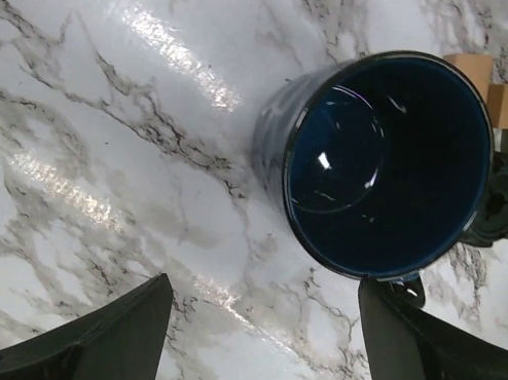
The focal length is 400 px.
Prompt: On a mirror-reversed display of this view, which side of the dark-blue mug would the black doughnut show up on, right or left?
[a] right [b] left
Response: b

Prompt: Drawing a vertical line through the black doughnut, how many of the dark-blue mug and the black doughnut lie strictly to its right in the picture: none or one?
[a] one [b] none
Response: b

